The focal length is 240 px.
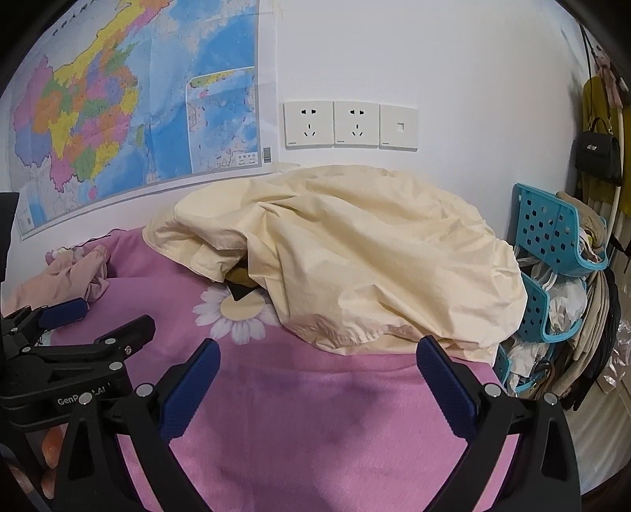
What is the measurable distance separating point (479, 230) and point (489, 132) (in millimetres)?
396

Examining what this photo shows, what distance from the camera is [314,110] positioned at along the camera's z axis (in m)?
0.37

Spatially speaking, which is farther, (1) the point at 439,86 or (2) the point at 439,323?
(1) the point at 439,86

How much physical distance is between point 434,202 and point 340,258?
0.18m

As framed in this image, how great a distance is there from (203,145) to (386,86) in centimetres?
36.2

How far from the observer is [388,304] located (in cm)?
21.0

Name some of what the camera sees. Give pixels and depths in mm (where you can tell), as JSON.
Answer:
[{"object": "crumpled cream garment", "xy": [355, 256], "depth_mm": 250}, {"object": "pink daisy bedsheet", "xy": [316, 414], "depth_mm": 188}, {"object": "blue perforated rack", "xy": [552, 252]}, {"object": "black handbag", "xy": [598, 154]}, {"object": "smaller peach garment", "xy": [59, 280]}]

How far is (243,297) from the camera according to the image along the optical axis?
33.5cm

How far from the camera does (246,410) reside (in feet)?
0.62

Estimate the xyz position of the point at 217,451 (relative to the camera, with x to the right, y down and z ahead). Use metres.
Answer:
(-0.085, 0.158, 0.151)

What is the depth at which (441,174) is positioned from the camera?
45.4cm

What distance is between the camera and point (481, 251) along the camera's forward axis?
224mm

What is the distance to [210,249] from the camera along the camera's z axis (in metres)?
0.28

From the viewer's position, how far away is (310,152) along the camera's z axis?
40.9 cm

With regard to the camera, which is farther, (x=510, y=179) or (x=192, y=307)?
(x=510, y=179)

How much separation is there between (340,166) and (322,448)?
0.41 m

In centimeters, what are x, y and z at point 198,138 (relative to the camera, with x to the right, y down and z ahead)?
(-21.6, -23.8, 36.3)

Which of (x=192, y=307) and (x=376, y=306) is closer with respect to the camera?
(x=376, y=306)
